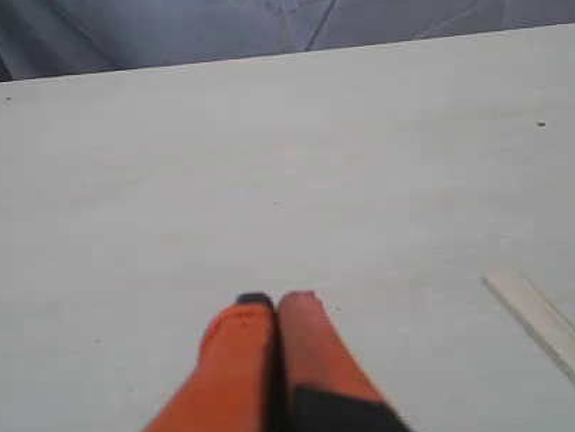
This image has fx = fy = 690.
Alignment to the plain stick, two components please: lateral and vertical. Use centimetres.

Right 14.5 centimeters, down 13.7 centimeters

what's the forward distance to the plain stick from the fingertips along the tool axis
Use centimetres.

Approx. 18.8 centimeters

